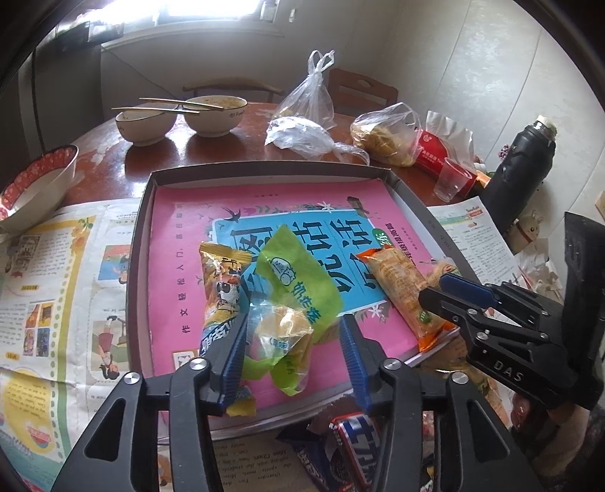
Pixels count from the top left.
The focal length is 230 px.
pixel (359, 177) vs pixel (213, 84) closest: pixel (359, 177)
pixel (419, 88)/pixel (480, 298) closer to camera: pixel (480, 298)
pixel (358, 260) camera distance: 21 centimetres
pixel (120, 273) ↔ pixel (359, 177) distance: 29 centimetres
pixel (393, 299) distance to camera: 18 centimetres
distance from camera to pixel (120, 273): 16 centimetres
